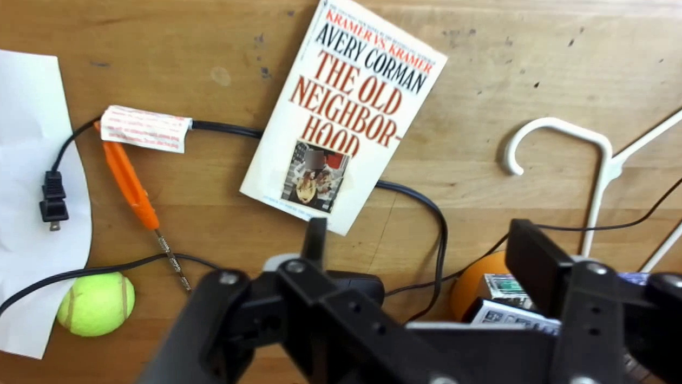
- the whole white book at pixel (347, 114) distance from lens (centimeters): 32.9
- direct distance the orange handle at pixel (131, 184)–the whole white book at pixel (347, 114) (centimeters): 18.9
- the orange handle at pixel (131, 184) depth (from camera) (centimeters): 33.1
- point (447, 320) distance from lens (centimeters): 47.0
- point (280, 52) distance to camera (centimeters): 32.1
